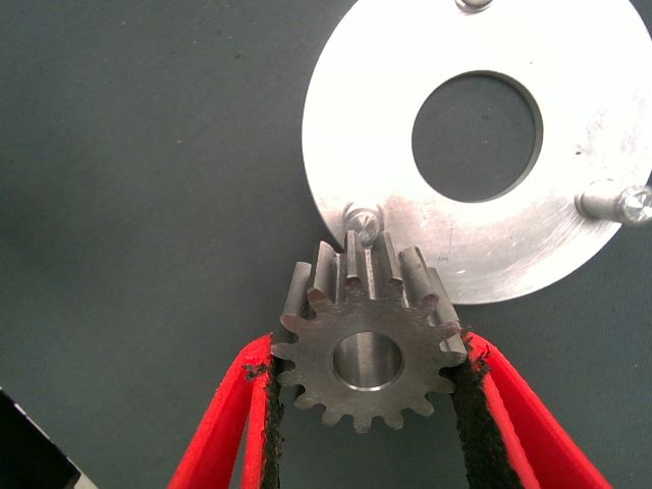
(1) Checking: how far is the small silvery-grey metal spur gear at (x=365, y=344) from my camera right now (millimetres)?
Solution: Approximately 93 millimetres.
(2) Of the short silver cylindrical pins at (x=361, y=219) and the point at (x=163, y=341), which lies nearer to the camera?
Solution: The short silver cylindrical pins at (x=361, y=219) is closest.
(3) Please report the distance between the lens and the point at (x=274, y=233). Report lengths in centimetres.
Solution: I'd say 17.2 centimetres.
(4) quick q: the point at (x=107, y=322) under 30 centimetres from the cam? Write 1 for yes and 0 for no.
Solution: 1
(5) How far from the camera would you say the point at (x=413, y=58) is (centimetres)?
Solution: Roughly 14.5 centimetres from the viewpoint.
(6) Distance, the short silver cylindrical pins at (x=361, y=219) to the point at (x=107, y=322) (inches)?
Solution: Roughly 5.3 inches in a straight line.
